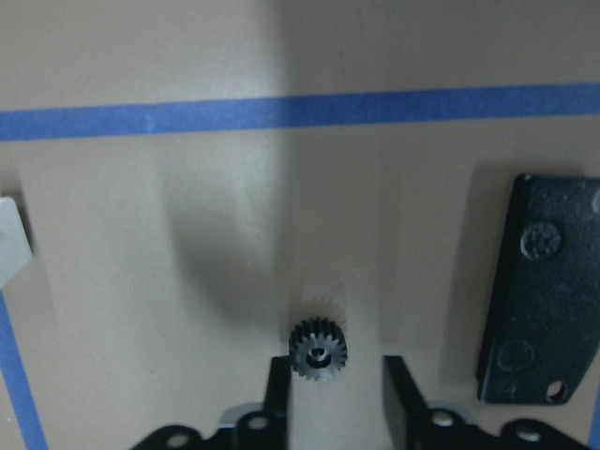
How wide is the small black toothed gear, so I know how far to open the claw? 20mm
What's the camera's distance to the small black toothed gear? 155mm
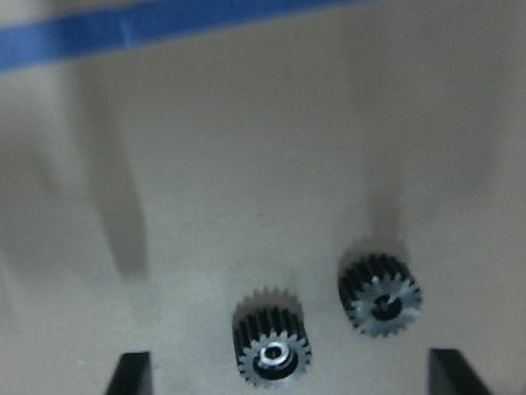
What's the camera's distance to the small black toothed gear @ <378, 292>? 172mm
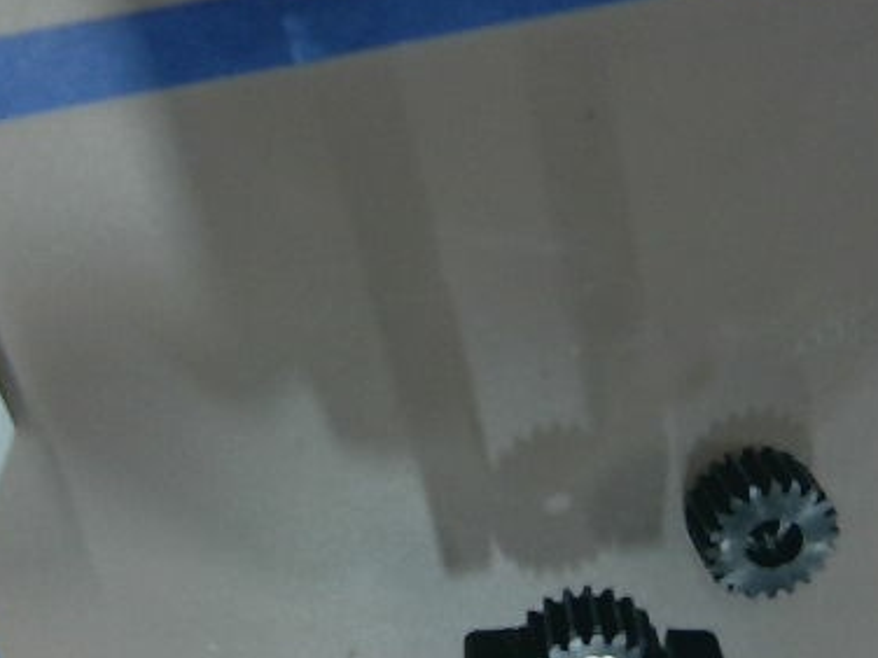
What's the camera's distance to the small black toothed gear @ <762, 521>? 165mm
